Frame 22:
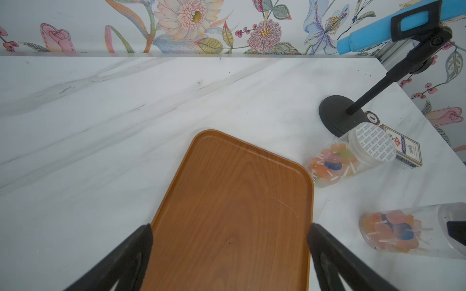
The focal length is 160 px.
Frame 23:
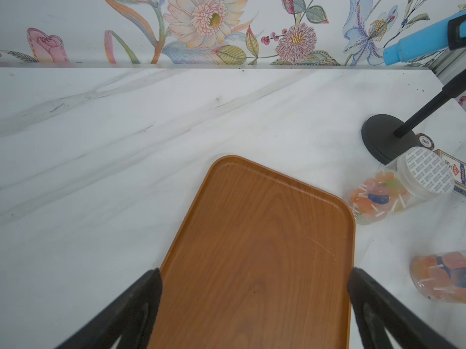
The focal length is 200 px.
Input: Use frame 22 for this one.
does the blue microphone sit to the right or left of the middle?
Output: right
